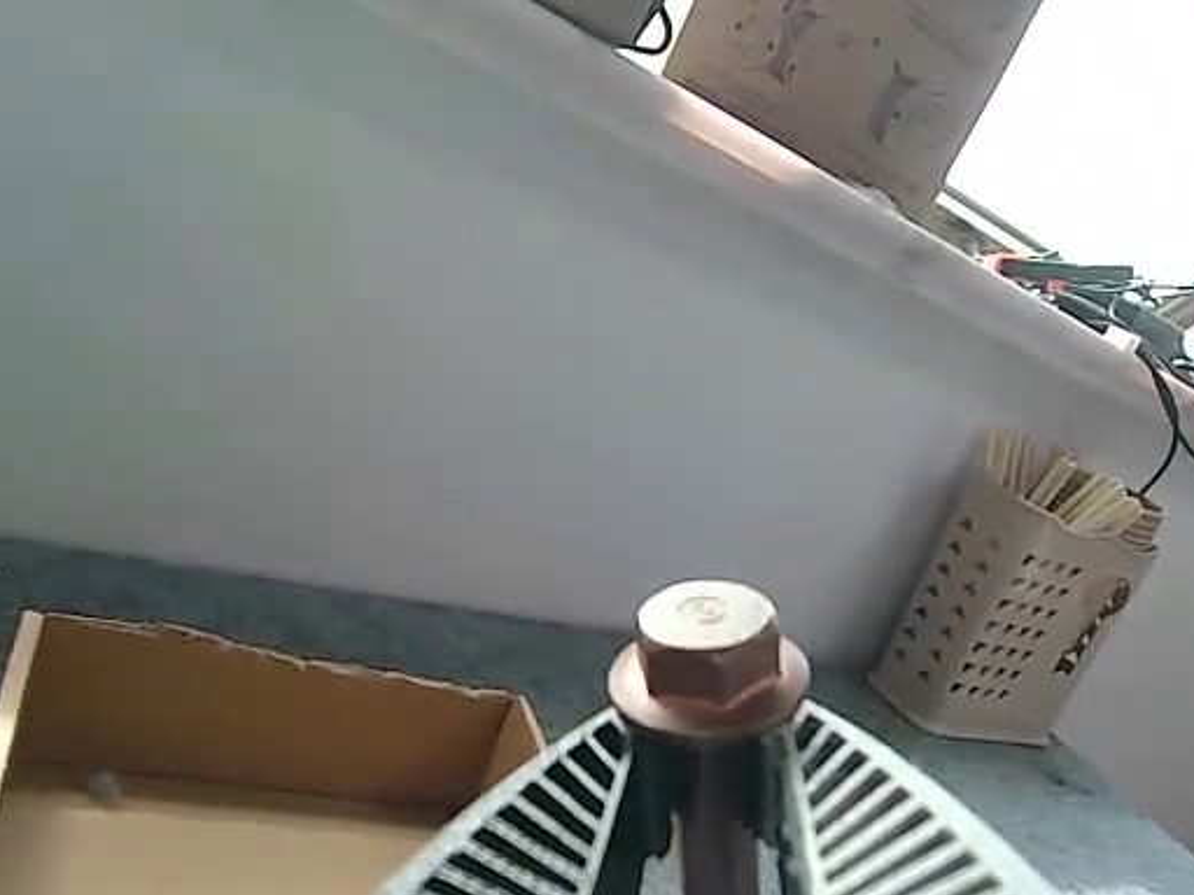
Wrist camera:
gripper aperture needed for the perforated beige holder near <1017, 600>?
116 millimetres
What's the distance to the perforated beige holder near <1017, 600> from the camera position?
604 millimetres
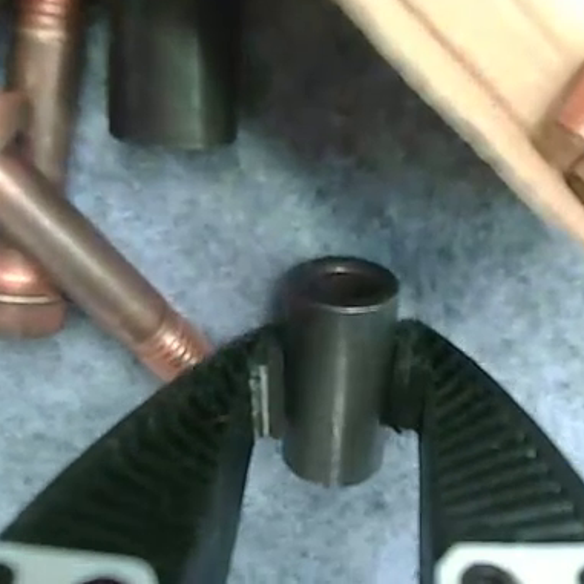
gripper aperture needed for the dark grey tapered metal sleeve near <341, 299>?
16 millimetres
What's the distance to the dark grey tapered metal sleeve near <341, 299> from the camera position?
102 millimetres
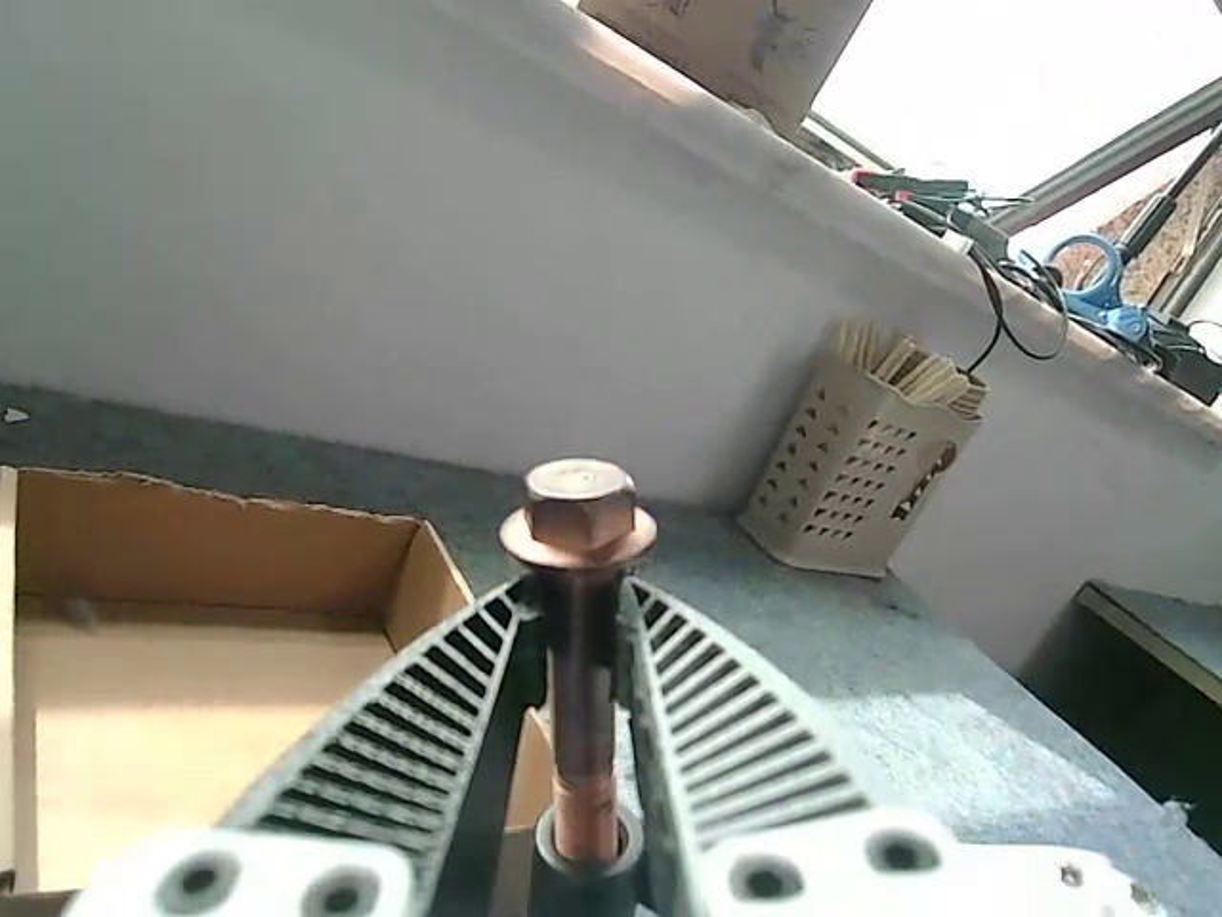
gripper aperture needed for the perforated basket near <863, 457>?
120 millimetres
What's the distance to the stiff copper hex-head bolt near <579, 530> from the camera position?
118 millimetres
